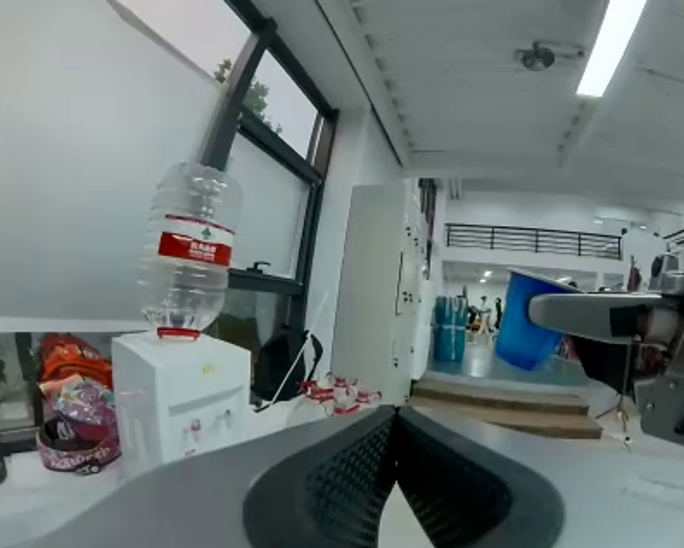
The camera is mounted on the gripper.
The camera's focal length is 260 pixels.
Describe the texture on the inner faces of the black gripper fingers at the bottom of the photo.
The inner faces of the gripper fingers have a grid-like, textured pattern.

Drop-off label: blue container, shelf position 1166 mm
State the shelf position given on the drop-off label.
The shelf position given is 1166 mm.

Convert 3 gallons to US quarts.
Three US gallons equal 12 US quarts.

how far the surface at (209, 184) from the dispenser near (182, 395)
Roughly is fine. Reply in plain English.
A straight line from the surface at (209, 184) to the dispenser near (182, 395) would be 0.5 meters long.

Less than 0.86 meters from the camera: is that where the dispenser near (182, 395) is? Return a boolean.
true

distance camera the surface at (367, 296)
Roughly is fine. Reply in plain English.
Measured from the camera, the surface at (367, 296) is 1.6 meters away.

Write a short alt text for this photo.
A wide-angle robot gripper view of an indoor space with a water dispenser by a window and a blue container held by another robot arm on the right.

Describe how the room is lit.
The room is lit by a bright ceiling light at the upper right, with daylight also coming through the windows on the left.

